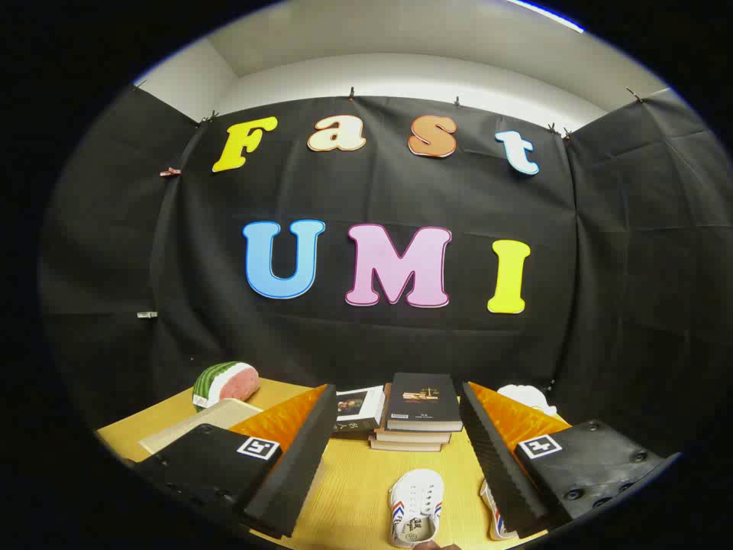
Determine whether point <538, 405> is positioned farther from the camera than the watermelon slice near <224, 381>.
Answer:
No.
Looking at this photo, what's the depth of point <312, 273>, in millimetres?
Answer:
About 921 mm from the camera.
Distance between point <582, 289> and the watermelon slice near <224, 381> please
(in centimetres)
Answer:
roughly 141.8 cm
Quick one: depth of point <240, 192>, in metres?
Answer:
Point <240, 192> sits about 0.954 m away.
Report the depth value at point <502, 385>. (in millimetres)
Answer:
853 mm or so.
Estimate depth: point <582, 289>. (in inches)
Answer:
Estimated at 31.8 in.
